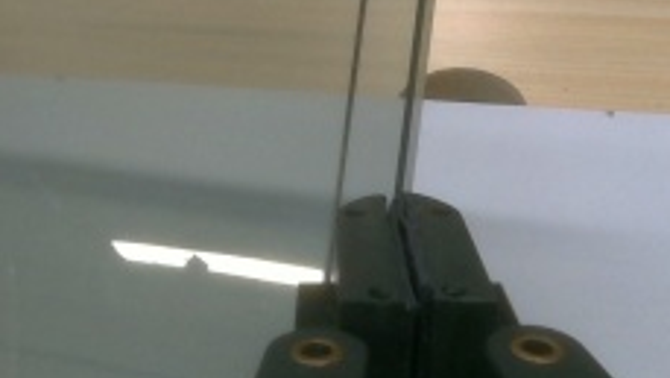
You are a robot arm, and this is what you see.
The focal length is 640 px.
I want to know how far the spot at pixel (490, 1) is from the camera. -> Depth: 28.0 centimetres.
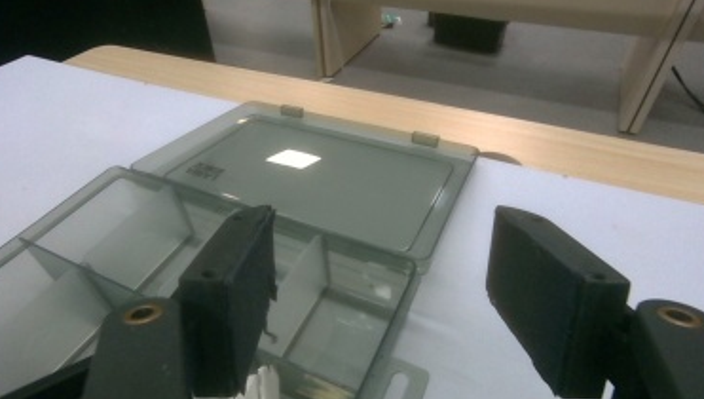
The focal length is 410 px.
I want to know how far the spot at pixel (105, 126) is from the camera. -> Depth: 36.6 centimetres.
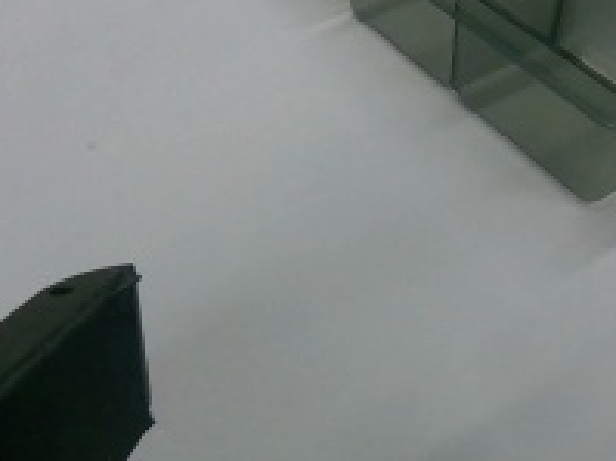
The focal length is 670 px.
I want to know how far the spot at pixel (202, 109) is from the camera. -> Depth: 23.4 centimetres.
